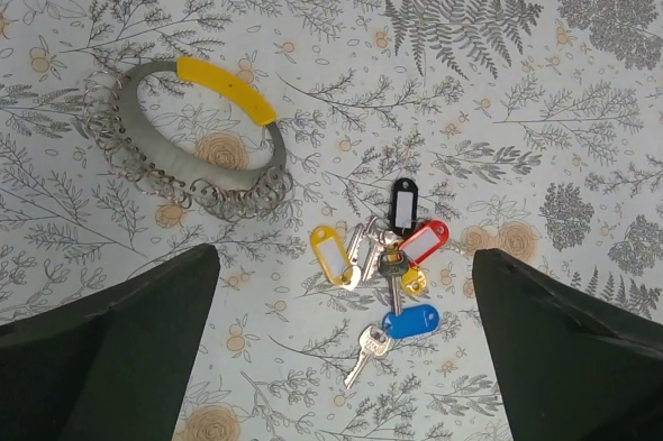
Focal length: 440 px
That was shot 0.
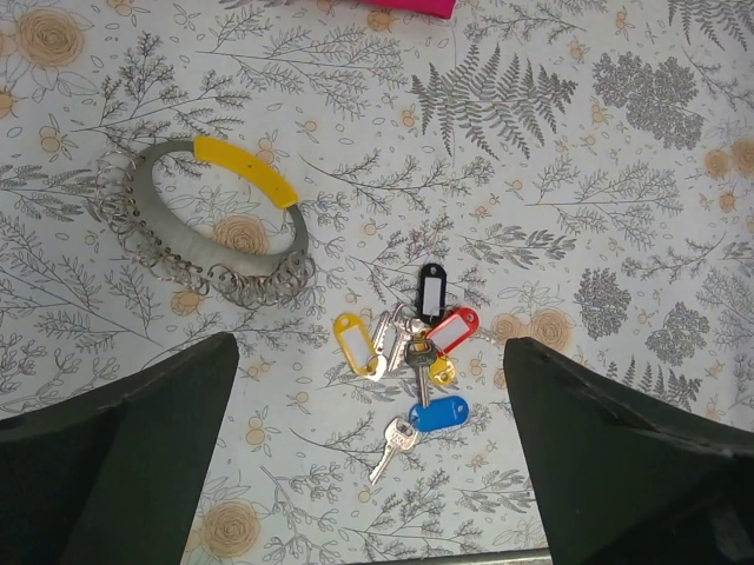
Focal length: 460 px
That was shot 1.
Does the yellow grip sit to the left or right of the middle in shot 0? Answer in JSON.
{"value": "left"}

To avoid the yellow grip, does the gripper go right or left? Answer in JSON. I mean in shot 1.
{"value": "right"}

